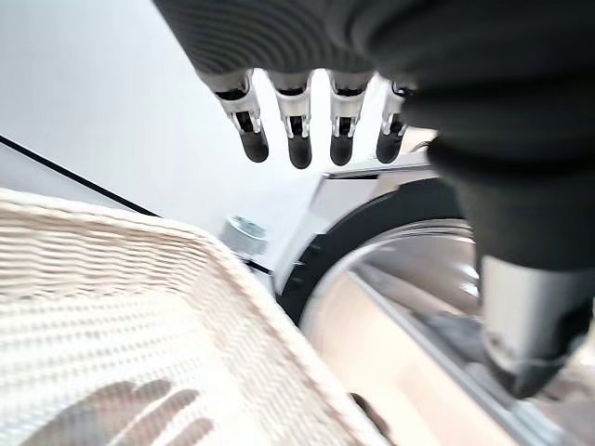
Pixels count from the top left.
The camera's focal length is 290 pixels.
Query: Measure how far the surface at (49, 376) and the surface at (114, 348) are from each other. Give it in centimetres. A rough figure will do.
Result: 4 centimetres
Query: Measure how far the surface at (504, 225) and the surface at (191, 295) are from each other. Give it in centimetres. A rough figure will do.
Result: 30 centimetres
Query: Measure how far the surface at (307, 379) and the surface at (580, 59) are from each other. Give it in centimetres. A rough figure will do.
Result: 23 centimetres
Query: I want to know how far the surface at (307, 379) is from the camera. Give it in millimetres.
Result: 224 millimetres
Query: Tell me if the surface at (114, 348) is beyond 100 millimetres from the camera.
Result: yes
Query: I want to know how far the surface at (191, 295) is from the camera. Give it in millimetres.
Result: 308 millimetres
